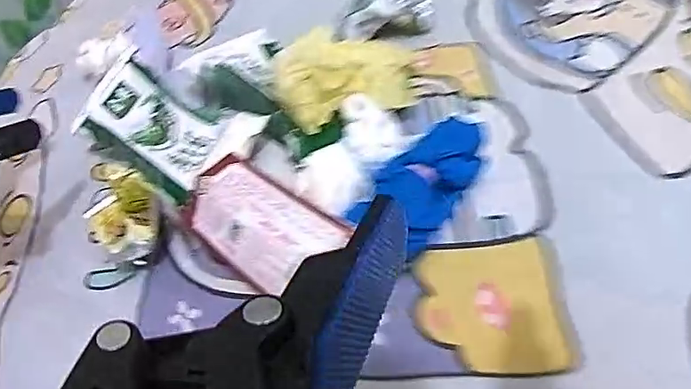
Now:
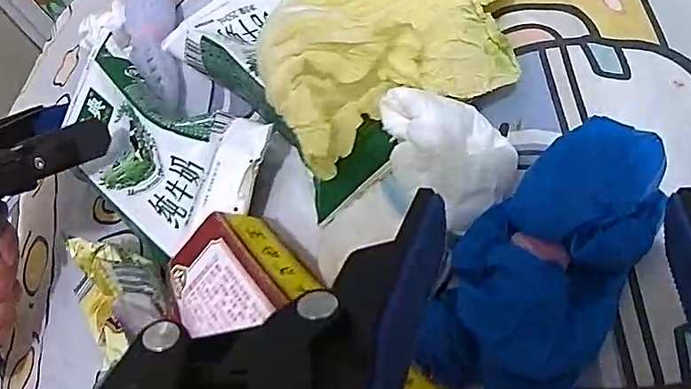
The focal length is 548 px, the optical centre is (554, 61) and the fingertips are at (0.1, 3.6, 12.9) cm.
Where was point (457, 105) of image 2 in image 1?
[384, 107]
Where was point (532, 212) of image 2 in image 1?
[420, 154]
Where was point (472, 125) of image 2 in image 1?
[391, 117]
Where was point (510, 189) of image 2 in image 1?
[406, 154]
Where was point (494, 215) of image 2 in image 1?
[398, 158]
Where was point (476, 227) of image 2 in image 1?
[389, 163]
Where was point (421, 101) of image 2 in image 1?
[367, 102]
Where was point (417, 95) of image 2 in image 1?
[365, 98]
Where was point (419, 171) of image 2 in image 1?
[361, 135]
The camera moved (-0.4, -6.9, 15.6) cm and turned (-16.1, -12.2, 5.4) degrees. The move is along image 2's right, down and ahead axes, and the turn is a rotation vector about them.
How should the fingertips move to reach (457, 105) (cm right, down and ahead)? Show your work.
In image 1: (384, 107)
Lens distortion: small
With the camera's turn undone = (384, 107) rotated by (16.1, 12.2, -5.4) degrees = (503, -37)
Parallax in y = -37 − 105 = -142 px
Pixels from centre = -37 − 61 = -98 px
Depth = (focal length × move down − pixels from centre × move ahead) ÷ parallax = (548 × (-6.9) − (-98) × 15.6) ÷ (-142) = (-3781.2 − (-1528.8)) ÷ (-142) = -2252.4 ÷ (-142) = 15.9 cm
Right of the camera = (x − centre x) × depth ÷ focal length = (457 − 554) × 15.9 ÷ 548 = -2.8 cm
Down from the camera = (y − centre y) × depth ÷ focal length = (105 − 61) × 15.9 ÷ 548 = 1.3 cm
Offset = (right, down, depth) − fingertips = (-2.8, 1.3, 15.9) − (0.1, 3.6, 12.9) = (-2.9, -2.3, 3.0) cm
Between the fingers? no
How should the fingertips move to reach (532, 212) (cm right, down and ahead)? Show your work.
In image 1: (420, 154)
Lens distortion: small
With the camera's turn undone = (420, 154) rotated by (16.1, 12.2, -5.4) degrees = (542, 4)
Parallax in y = 4 − 212 = -208 px
Pixels from centre = 4 − 61 = -57 px
Depth = (focal length × move down − pixels from centre × move ahead) ÷ parallax = (548 × (-6.9) − (-57) × 15.6) ÷ (-208) = (-3781.2 − (-889.2)) ÷ (-208) = -2892 ÷ (-208) = 13.9 cm
Right of the camera = (x − centre x) × depth ÷ focal length = (532 − 554) × 13.9 ÷ 548 = -0.6 cm
Down from the camera = (y − centre y) × depth ÷ focal length = (212 − 61) × 13.9 ÷ 548 = 3.8 cm
Offset = (right, down, depth) − fingertips = (-0.6, 3.8, 13.9) − (0.1, 3.6, 12.9) = (-0.7, 0.2, 1.0) cm
Between the fingers? maybe
